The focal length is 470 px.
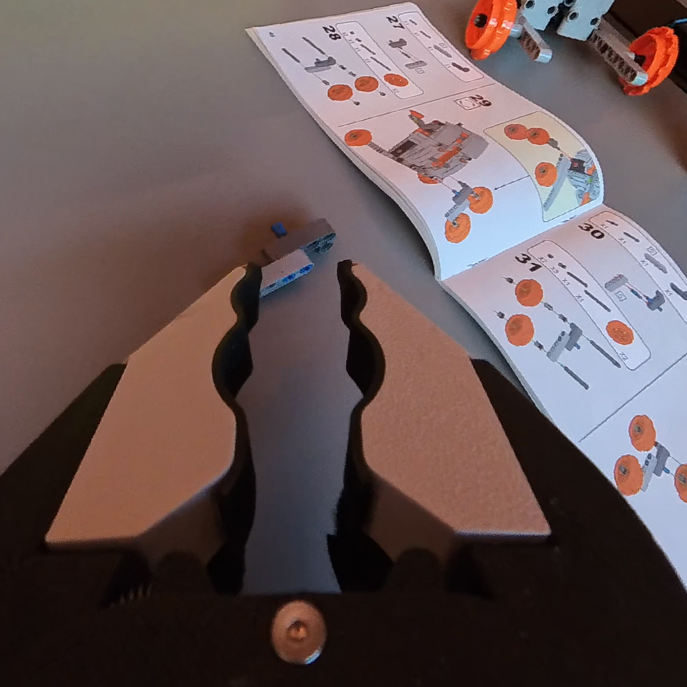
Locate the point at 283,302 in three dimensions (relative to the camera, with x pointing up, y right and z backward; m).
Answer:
(0.017, -0.026, -0.187)

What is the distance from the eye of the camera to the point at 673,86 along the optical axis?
1.143ft

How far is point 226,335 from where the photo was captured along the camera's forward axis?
100mm

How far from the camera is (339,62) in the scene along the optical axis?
256 mm

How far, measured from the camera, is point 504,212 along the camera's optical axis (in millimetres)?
225

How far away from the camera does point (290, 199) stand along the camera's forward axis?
0.209 meters

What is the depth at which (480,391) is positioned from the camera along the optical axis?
90 mm

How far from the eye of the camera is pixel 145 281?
0.173 metres

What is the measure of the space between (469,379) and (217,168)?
0.540 feet

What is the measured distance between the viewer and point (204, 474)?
7.2 cm

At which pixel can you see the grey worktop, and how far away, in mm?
(22,113), 186 mm

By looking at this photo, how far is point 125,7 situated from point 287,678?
0.997ft

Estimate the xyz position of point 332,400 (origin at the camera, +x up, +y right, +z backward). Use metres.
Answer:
(-0.020, -0.006, -0.177)
